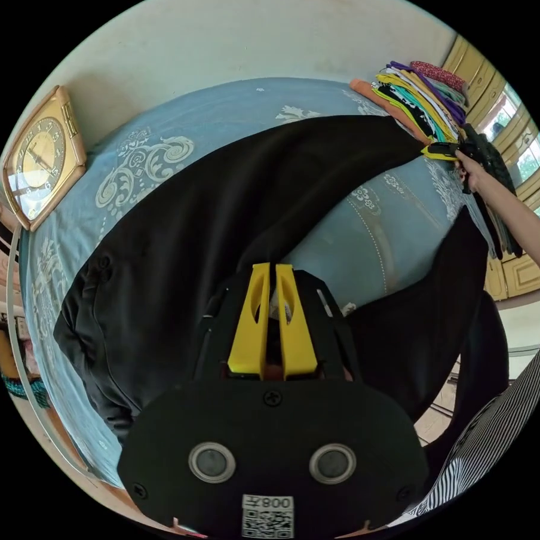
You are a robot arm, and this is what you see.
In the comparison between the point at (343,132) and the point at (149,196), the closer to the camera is the point at (149,196).
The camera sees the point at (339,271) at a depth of 227 millimeters.
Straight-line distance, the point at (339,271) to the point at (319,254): 38 millimeters.
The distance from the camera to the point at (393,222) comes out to 255 millimeters.
